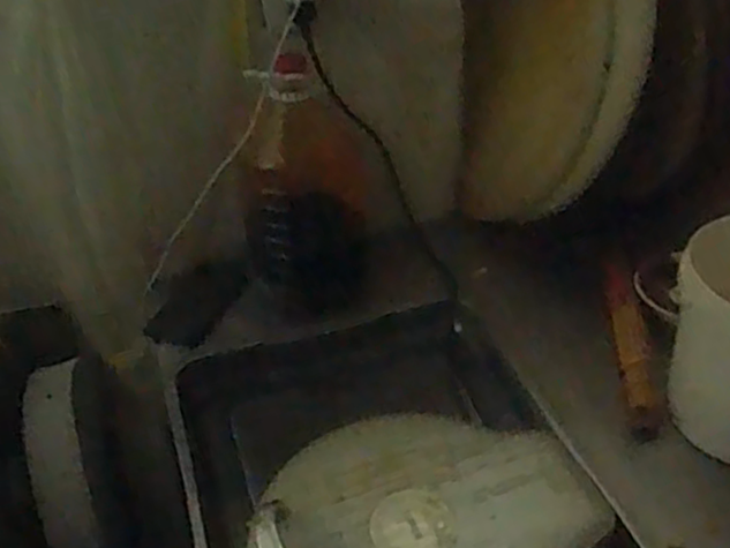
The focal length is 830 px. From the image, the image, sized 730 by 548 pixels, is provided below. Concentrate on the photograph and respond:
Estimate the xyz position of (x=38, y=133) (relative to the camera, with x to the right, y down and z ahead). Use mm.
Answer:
(-436, -188, 1115)

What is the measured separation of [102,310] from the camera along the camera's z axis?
1.199 meters

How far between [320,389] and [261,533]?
1.129ft

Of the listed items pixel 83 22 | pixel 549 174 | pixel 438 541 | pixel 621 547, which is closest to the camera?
pixel 438 541

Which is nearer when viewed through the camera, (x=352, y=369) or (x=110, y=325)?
(x=352, y=369)

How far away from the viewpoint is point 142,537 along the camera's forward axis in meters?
1.089

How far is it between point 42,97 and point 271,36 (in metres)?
0.350

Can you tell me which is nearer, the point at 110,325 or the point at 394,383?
the point at 394,383

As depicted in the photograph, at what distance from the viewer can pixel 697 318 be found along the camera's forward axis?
86.1cm

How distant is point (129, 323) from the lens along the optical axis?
1.203m

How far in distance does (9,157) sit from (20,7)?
0.246 metres

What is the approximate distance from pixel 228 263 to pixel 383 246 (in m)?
0.207

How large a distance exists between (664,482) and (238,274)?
1.900ft

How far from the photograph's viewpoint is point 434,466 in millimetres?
736

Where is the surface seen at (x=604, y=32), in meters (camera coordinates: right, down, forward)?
(0.291, -0.292, 1.000)

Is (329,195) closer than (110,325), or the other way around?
(329,195)

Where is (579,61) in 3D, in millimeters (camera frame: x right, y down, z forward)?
(266, -263, 1024)

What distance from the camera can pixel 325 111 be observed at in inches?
38.59

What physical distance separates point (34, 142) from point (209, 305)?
319 millimetres

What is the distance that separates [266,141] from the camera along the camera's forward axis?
0.976 meters

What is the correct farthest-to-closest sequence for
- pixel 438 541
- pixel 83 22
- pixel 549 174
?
pixel 549 174 → pixel 83 22 → pixel 438 541

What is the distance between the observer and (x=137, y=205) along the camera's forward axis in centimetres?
115.1

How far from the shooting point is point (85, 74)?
107.4cm
